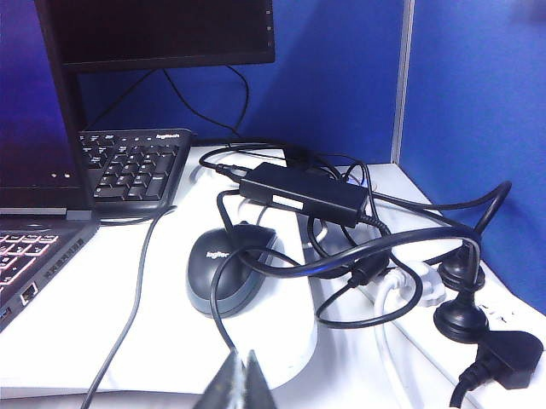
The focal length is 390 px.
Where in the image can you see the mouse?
(229, 267)

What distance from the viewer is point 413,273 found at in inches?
11.18

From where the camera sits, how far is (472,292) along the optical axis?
28.3 centimetres

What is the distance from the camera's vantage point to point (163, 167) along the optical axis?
0.452 m

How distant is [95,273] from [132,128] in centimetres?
38.9

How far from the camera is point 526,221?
0.333 metres

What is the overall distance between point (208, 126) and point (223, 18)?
9.28 inches

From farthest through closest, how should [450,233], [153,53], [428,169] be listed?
1. [428,169]
2. [153,53]
3. [450,233]

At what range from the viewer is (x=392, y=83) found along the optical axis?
64.2 cm

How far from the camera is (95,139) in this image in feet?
1.649

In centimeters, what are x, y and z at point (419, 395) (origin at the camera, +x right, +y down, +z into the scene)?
(9.4, 12.8, 26.0)

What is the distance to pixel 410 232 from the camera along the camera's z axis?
20.1 centimetres

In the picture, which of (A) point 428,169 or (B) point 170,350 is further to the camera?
(A) point 428,169

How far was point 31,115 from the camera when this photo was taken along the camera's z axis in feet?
1.117

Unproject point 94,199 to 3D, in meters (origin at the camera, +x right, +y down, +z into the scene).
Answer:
(-0.178, -0.003, 0.377)

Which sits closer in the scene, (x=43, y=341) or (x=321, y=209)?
(x=43, y=341)

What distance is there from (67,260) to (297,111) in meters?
0.433

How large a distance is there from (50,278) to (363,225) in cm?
33.5
